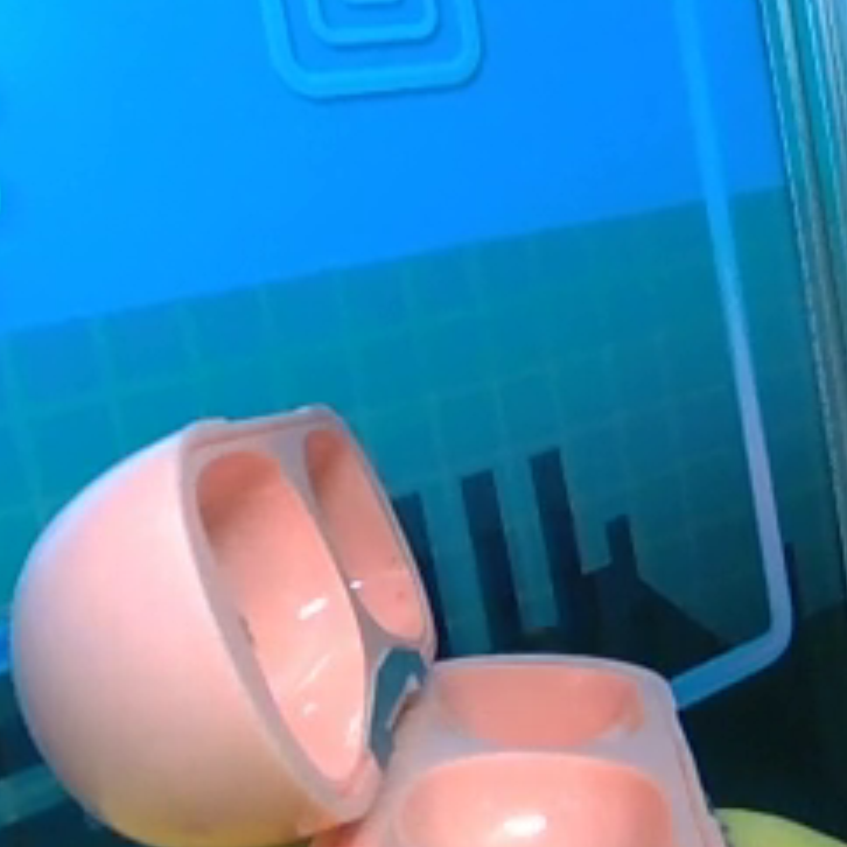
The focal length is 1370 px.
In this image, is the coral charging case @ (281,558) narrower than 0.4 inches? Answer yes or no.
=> no
